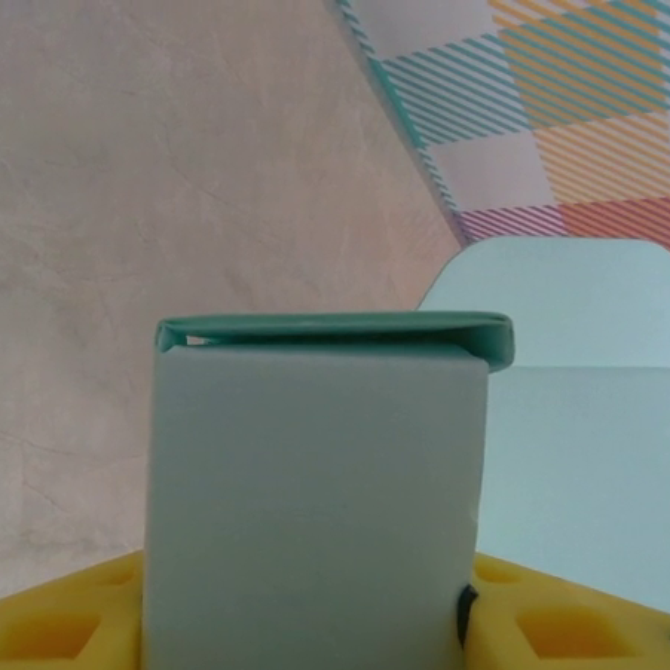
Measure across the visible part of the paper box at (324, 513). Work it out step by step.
Physical span ≈ 3.7 cm
Edges: (149, 513), (476, 513)
Span in pixels = 476 - 149 = 327 px
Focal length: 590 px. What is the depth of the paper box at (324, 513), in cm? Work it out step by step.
Depth = focal length * physical span / span in pixels = 590 * 3.7 / 327 = 6.7 cm
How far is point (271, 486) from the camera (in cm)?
6.5
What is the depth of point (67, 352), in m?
0.253
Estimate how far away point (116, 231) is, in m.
0.265
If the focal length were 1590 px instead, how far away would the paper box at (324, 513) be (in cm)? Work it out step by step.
Depth = focal length * physical span / span in pixels = 1590 * 3.7 / 327 = 18.0 cm
